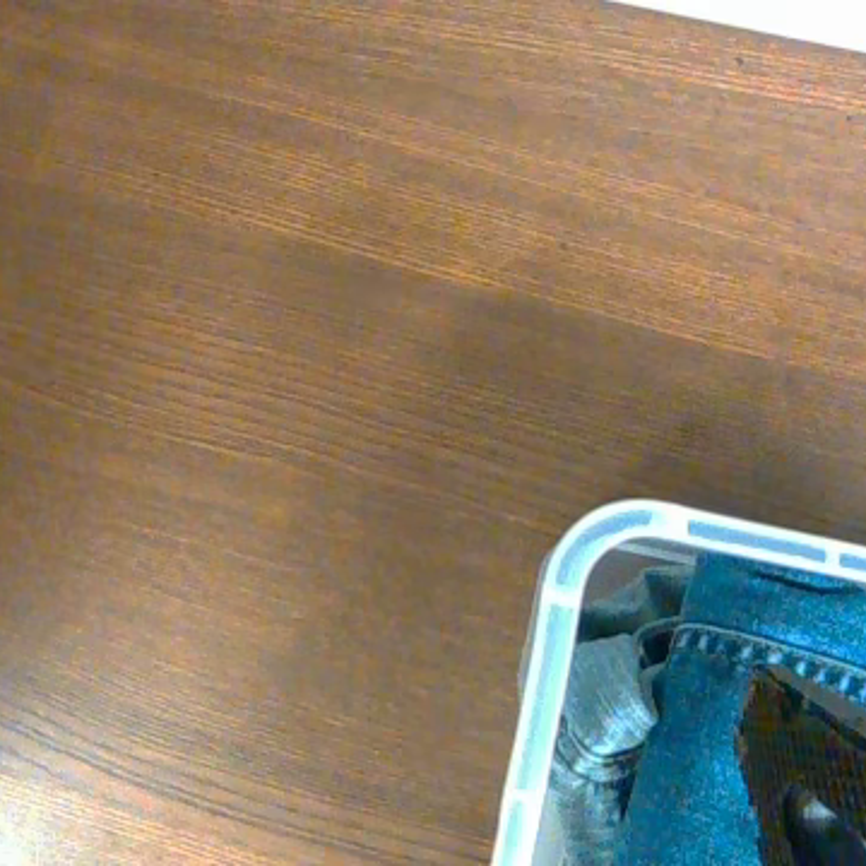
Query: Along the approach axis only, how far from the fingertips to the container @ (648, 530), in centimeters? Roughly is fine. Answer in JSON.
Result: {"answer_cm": 12}
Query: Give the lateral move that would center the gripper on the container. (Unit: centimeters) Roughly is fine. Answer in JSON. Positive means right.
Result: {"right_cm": 8}
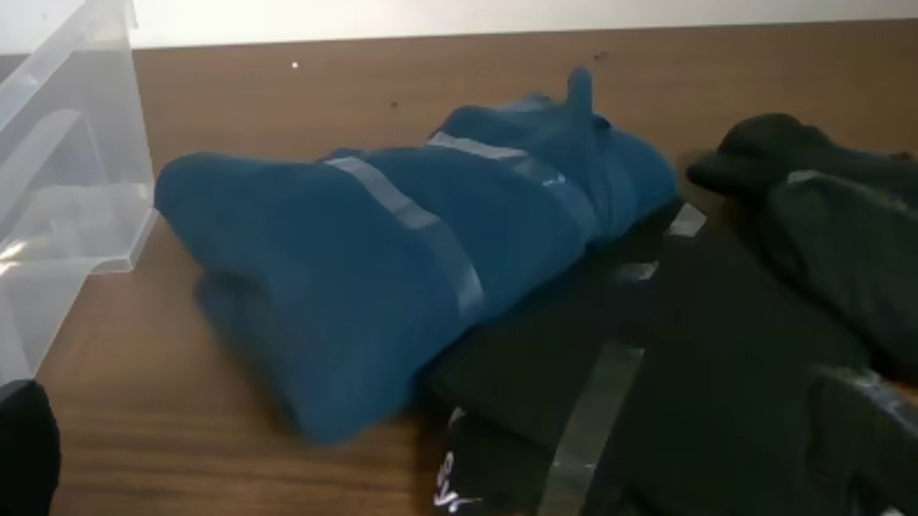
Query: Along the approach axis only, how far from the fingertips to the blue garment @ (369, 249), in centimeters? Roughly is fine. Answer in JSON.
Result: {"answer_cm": 15}
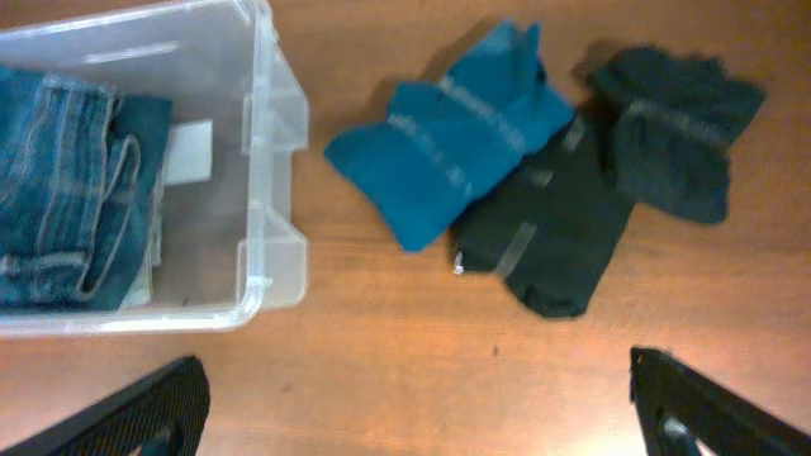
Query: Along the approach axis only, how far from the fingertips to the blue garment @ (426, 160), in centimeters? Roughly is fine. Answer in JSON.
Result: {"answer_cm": 27}
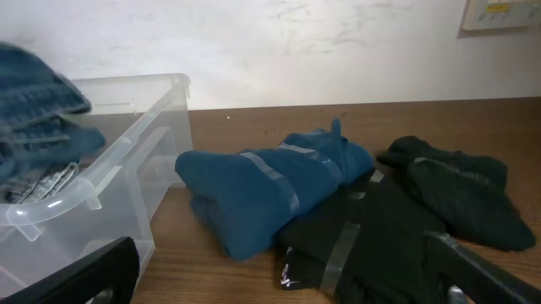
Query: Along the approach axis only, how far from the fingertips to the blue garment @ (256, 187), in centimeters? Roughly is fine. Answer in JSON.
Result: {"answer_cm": 15}
